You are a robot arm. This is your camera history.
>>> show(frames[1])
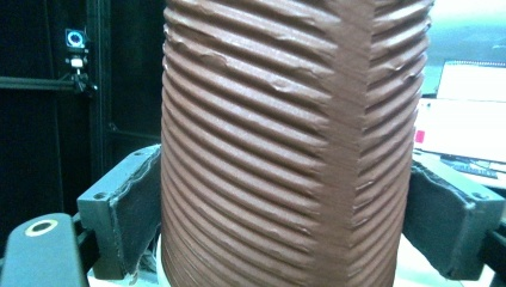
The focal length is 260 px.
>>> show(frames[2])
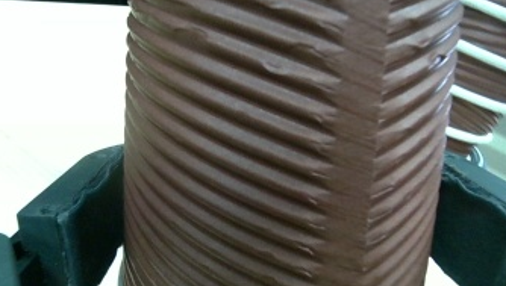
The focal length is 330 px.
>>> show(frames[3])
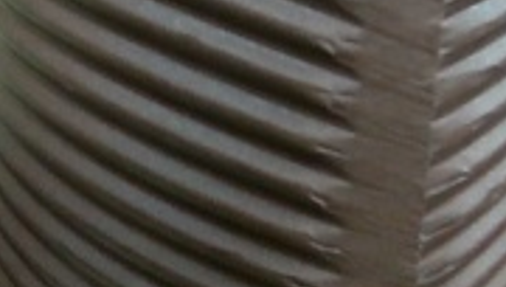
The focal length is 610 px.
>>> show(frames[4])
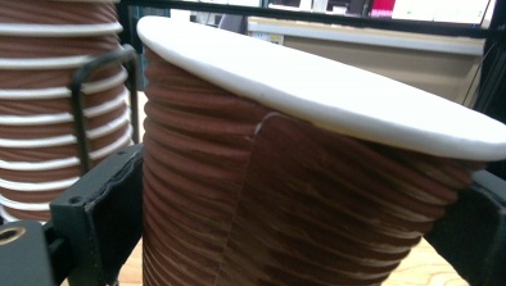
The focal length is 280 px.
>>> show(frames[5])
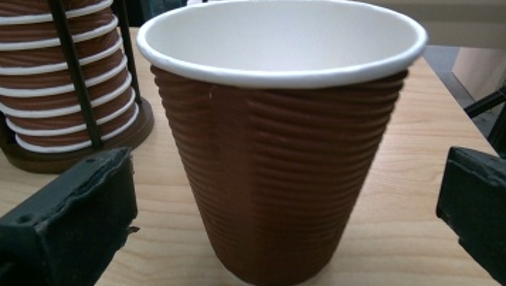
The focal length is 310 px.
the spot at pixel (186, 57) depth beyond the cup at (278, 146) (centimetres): 4.3
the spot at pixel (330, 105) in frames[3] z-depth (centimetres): 5.1
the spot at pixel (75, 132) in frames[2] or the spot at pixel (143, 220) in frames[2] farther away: spot at pixel (75, 132) in frames[2]
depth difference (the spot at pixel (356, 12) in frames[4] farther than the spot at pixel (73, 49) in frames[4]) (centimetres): 156.5
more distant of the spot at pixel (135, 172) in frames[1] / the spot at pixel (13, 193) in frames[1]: spot at pixel (13, 193) in frames[1]
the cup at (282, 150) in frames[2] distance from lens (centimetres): 5.1
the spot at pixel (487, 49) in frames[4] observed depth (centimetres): 116.3
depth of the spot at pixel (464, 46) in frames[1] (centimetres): 260.5
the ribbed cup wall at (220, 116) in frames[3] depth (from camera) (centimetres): 5.2
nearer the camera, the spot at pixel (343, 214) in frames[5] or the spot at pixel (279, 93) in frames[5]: spot at pixel (279, 93) in frames[5]
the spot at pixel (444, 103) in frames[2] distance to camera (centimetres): 6.2
